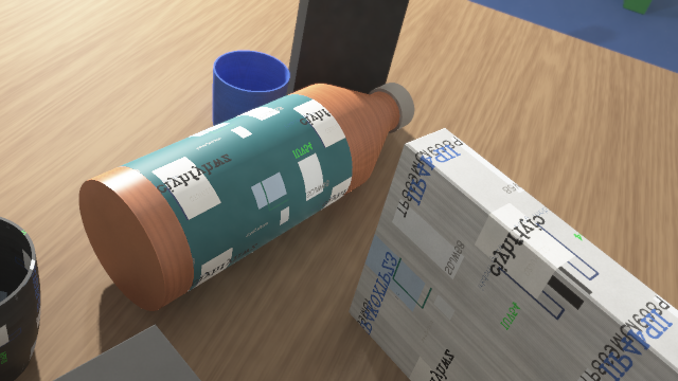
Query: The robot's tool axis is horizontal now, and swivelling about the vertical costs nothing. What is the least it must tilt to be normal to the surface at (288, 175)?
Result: 41 deg.
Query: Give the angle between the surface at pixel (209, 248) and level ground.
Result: 72 deg.
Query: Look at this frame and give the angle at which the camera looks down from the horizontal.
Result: 41 deg.
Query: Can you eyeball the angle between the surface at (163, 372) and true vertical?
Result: 90 deg.
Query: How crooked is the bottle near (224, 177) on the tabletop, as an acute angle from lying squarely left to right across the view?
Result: 48 deg.
